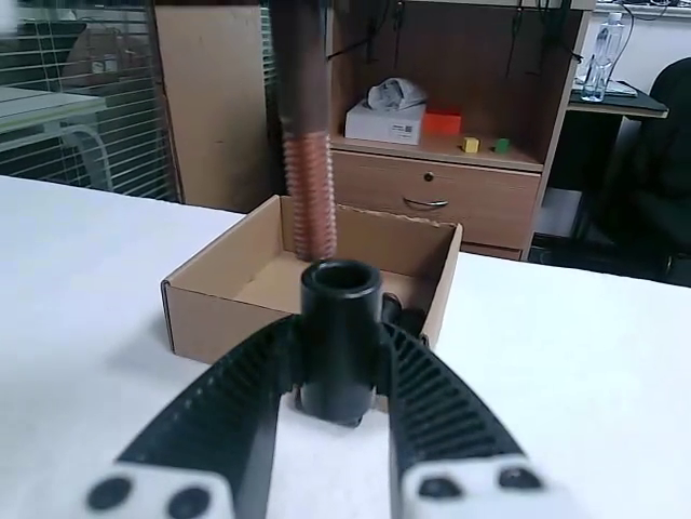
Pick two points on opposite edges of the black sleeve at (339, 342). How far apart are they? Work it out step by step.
Physical span: about 4.6 cm
Edges: (335, 423), (345, 259)
Apparent span = sqrt((345 - 335)^2 + (423 - 259)^2) = 164 px
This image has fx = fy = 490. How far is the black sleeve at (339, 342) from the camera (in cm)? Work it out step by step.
Distance from the camera = focal length * physical span / apparent span = 490 * 4.6 / 164 = 13.7 cm
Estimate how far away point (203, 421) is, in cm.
9.3
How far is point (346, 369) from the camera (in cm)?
13.1
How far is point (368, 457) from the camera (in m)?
0.273
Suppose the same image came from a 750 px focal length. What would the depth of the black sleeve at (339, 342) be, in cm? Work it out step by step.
Distance from the camera = focal length * physical span / apparent span = 750 * 4.6 / 164 = 21.0 cm
